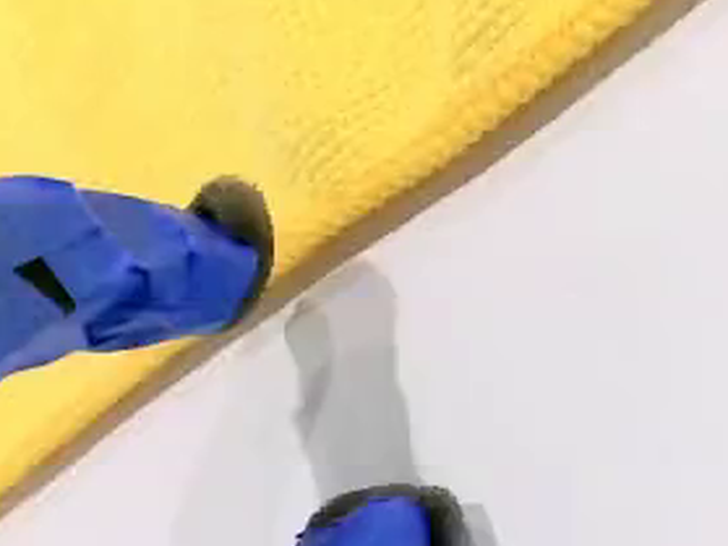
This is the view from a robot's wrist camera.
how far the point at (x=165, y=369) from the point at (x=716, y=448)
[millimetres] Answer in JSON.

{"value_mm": 90}

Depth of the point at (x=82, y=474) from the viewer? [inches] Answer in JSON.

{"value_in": 7.7}

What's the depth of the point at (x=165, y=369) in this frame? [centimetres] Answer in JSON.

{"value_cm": 18.5}

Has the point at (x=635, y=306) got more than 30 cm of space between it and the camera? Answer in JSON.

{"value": false}

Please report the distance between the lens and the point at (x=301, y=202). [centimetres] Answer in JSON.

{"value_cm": 16.2}

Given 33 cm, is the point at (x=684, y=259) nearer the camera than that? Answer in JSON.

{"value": true}

